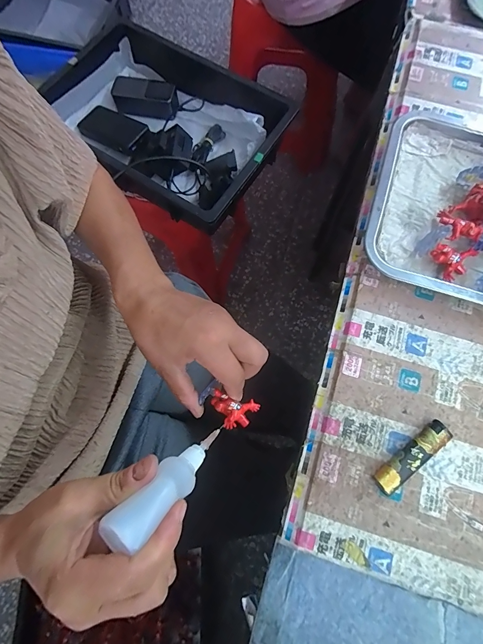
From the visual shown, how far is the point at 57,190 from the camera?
0.850 ft

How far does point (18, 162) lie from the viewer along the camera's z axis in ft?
0.746

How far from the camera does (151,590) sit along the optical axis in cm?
18.9

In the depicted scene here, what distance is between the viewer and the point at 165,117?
2.353ft

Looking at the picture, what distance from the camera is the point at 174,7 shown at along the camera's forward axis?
1.491 m

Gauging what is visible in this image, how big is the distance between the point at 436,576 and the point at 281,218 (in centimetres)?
107.6

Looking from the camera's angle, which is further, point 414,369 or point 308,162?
point 308,162

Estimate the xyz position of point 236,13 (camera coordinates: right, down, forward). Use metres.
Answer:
(-0.014, -0.839, 0.915)

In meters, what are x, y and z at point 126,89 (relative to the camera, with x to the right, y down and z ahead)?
(-0.240, -0.484, 0.700)

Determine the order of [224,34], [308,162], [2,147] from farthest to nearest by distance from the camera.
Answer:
1. [224,34]
2. [308,162]
3. [2,147]

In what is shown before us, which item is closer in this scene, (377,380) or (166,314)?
(166,314)

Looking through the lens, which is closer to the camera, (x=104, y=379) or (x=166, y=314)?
(x=166, y=314)

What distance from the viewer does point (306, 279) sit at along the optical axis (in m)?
1.095

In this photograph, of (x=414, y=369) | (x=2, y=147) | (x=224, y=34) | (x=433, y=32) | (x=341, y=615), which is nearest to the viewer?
(x=2, y=147)

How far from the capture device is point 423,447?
288 mm

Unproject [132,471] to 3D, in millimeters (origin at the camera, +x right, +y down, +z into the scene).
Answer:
(-71, 98, 220)

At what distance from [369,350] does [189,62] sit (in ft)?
2.303

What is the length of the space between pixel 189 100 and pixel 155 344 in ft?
2.190

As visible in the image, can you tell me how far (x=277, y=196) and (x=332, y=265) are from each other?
0.349 metres

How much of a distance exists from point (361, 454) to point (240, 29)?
1148 mm

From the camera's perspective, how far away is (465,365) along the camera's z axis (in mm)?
320

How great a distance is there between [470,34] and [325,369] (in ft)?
1.595

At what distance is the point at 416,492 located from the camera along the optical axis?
29.0 centimetres
